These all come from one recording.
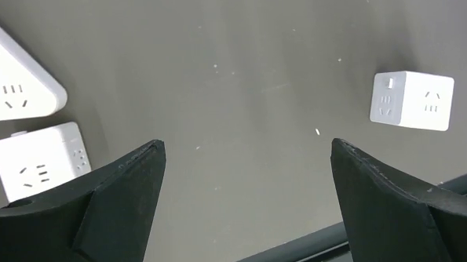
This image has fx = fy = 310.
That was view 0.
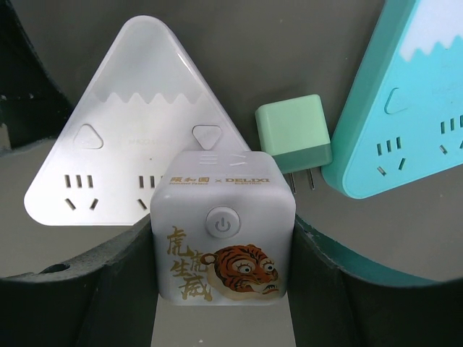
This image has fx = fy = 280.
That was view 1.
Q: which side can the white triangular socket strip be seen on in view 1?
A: left
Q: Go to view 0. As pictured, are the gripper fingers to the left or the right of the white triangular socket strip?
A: right
